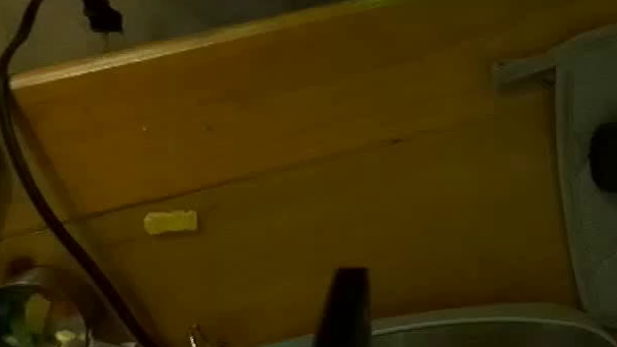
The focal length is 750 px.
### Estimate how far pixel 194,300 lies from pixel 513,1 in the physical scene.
268 millimeters.

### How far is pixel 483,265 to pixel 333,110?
142 millimeters.

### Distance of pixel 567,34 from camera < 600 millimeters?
Yes.

